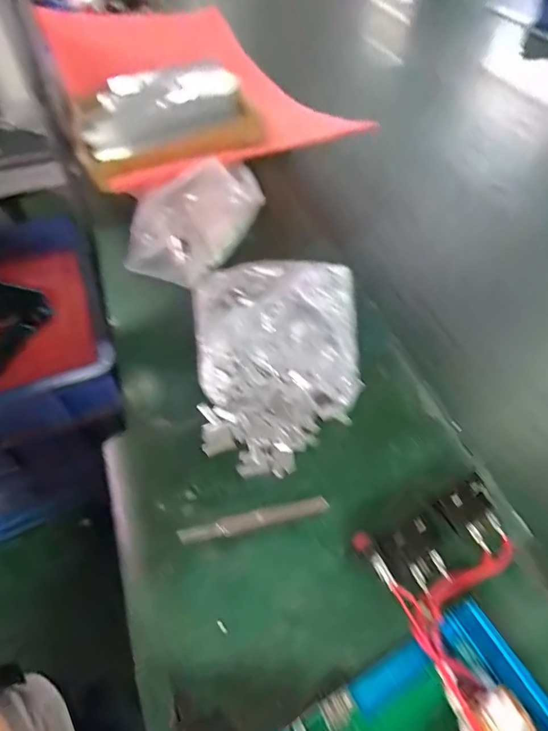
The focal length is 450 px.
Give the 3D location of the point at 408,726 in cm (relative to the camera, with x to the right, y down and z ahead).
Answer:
(8.0, 21.6, 26.7)

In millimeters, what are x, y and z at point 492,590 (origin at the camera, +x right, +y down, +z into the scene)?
(160, 165, 328)

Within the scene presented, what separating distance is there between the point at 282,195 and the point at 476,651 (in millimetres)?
653

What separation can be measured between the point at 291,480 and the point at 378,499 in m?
0.07

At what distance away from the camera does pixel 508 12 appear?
1728 mm

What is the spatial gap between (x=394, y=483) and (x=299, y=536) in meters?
0.09

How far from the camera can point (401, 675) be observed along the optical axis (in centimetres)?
28.6

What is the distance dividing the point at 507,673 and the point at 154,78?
0.87 m

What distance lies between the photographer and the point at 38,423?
64.7 cm

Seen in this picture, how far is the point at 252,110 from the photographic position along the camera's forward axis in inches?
23.34

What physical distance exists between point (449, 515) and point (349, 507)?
7.7 centimetres

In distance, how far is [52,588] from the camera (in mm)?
1115

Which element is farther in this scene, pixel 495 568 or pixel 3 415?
pixel 3 415

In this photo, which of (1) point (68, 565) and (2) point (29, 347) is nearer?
(2) point (29, 347)

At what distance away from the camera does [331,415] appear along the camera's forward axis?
415 mm

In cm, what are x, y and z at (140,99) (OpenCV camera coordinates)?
(-20.8, -41.5, 70.0)

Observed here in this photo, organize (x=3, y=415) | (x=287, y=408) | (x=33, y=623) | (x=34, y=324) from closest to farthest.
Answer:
(x=287, y=408)
(x=3, y=415)
(x=34, y=324)
(x=33, y=623)

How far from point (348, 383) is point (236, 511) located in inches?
6.25

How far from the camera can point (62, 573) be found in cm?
112.1

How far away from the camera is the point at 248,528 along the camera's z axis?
35.6 cm

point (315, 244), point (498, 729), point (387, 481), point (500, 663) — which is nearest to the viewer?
point (498, 729)

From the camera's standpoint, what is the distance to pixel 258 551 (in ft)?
1.14

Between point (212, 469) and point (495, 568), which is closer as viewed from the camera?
point (495, 568)
